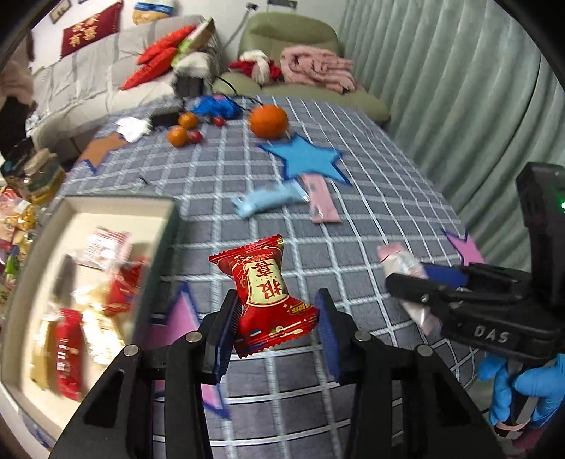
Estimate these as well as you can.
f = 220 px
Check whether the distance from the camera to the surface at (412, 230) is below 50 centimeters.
Yes
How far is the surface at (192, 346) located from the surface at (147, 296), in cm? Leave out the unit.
11.6
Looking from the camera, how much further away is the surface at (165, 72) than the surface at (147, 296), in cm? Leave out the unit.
73.8
